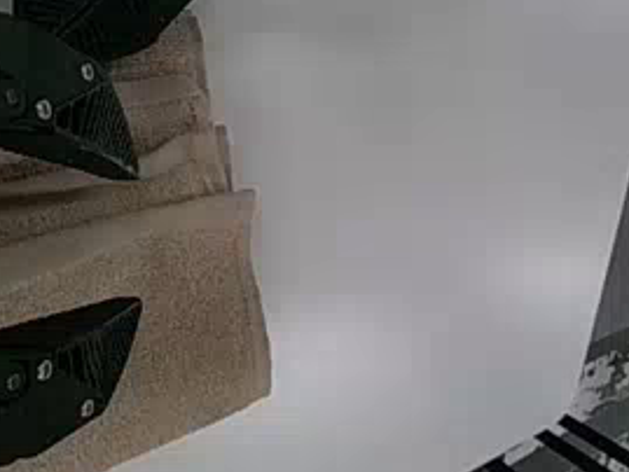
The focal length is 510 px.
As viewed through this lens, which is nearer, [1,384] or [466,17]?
[1,384]

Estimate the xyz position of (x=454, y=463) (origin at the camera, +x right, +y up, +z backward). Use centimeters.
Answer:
(14.4, -23.4, -51.8)

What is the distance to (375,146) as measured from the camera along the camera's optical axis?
34.0 centimetres

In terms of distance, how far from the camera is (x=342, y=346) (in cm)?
37.9

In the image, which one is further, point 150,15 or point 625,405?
point 625,405

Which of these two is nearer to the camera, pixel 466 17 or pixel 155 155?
pixel 155 155

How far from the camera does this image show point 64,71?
0.540 ft

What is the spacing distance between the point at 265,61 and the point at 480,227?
0.789ft

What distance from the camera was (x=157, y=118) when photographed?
0.786 ft

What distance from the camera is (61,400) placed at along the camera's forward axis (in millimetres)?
151

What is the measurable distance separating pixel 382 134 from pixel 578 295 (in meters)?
0.357

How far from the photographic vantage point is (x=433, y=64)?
1.136 feet

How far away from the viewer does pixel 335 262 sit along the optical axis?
1.151 ft

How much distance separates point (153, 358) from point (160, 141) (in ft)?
0.359

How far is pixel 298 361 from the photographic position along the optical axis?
359mm

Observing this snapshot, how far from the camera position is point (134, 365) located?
10.02 inches

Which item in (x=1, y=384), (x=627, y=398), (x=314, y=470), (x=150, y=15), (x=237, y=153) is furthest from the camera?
(x=627, y=398)

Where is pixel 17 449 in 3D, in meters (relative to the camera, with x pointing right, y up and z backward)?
(-0.081, -0.058, -0.138)

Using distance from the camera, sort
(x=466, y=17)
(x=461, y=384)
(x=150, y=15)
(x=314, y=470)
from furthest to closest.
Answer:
(x=461, y=384)
(x=314, y=470)
(x=466, y=17)
(x=150, y=15)

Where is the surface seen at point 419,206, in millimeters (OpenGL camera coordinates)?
(79, 22, -380)

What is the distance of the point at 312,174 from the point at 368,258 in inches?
3.27

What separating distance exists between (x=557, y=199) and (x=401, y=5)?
0.264m

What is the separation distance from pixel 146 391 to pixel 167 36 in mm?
176
